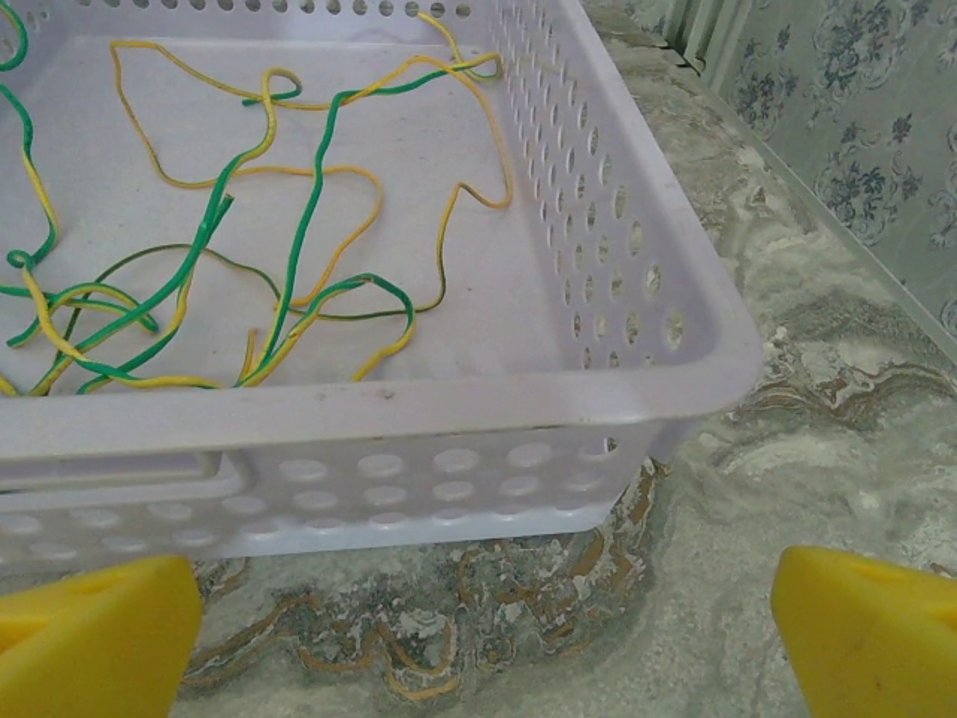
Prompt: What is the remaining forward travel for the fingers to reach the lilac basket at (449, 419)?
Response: 0.7 in

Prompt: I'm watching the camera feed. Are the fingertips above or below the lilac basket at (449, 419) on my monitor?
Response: Below

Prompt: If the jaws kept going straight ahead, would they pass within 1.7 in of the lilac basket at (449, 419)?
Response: Yep

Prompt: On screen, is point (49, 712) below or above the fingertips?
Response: Below

